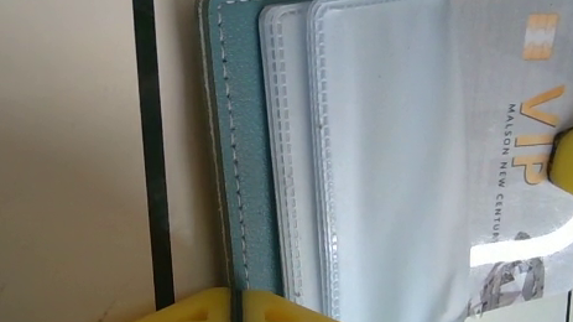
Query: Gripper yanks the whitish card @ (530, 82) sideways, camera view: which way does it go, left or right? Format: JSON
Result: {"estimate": "left"}
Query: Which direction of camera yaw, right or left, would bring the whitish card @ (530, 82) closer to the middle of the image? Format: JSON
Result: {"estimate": "right"}
